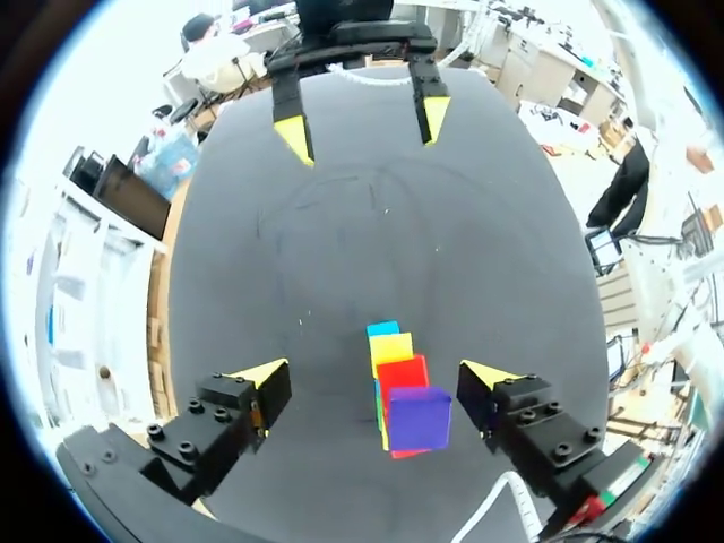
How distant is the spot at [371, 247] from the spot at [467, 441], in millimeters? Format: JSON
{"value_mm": 267}
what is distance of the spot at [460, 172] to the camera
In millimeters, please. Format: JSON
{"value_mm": 311}
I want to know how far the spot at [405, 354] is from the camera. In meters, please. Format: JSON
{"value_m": 0.167}
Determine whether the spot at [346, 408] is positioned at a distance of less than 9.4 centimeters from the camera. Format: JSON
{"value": false}
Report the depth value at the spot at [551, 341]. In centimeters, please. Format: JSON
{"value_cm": 24.1}
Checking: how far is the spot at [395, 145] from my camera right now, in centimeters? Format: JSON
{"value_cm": 32.8}
